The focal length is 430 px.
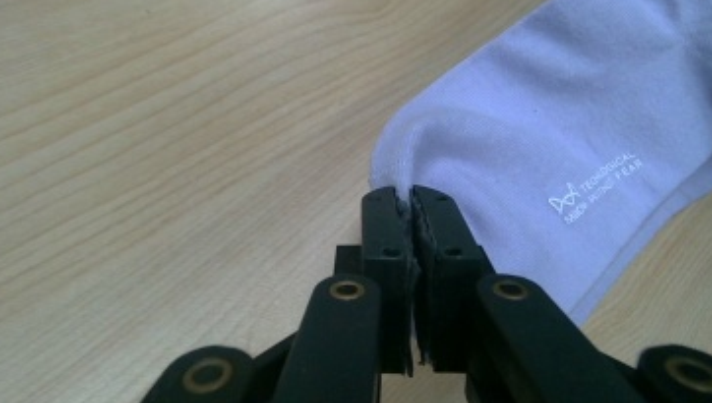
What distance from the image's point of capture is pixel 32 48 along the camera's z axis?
0.180 meters

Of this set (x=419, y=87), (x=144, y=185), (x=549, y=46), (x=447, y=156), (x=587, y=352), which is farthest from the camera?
(x=419, y=87)

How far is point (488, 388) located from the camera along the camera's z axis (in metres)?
0.069

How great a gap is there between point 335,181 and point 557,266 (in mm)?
87

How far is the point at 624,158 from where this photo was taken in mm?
142

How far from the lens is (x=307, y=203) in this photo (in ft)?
0.550

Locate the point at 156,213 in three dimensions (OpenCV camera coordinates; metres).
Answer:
(-0.074, 0.004, 0.158)

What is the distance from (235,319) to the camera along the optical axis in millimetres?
147

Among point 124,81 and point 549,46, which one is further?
point 124,81

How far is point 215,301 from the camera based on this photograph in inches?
5.83

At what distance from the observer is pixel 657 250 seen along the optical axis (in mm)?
177

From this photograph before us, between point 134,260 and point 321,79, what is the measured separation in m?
0.107

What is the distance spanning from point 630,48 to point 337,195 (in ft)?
0.407

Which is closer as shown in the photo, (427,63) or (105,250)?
(105,250)

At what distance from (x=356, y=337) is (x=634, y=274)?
0.522 ft

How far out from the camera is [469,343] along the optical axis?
0.249 feet

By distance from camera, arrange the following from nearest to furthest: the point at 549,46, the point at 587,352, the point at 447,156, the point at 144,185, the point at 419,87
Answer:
the point at 587,352 → the point at 447,156 → the point at 549,46 → the point at 144,185 → the point at 419,87

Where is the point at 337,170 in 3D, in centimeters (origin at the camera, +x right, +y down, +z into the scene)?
(-0.8, -1.3, 17.5)

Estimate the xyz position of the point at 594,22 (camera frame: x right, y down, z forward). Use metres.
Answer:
(0.084, -0.063, 0.148)

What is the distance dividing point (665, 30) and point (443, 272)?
0.499 ft

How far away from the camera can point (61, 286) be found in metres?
0.144

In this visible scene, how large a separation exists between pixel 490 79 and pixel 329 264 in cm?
8.5

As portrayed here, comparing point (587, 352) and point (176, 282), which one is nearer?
point (587, 352)
